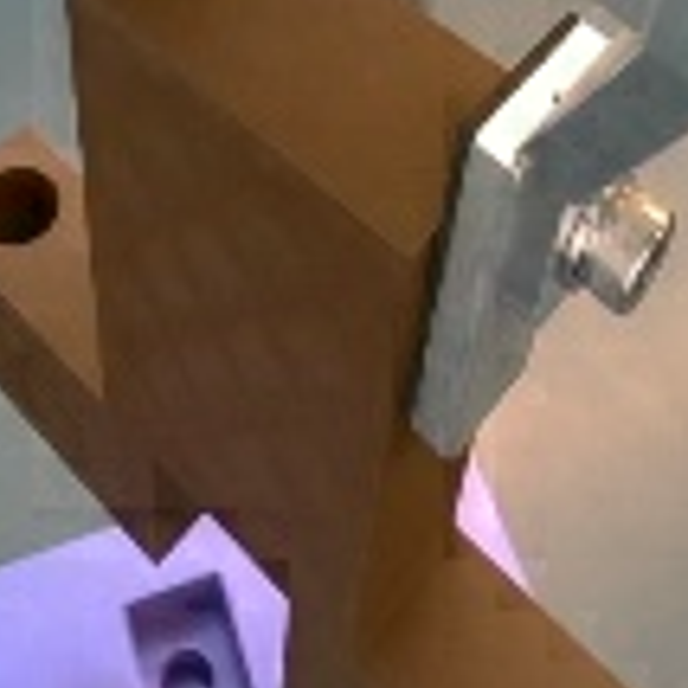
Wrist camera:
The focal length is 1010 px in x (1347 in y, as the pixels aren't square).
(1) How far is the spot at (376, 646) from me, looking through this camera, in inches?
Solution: 7.3 in
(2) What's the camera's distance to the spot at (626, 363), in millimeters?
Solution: 472 mm
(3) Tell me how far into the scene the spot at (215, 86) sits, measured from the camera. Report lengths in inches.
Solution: 5.5 in
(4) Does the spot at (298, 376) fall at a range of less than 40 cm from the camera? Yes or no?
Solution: yes
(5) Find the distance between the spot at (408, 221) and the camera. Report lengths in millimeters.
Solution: 128 mm
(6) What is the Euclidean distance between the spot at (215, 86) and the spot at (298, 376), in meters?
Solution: 0.034 m
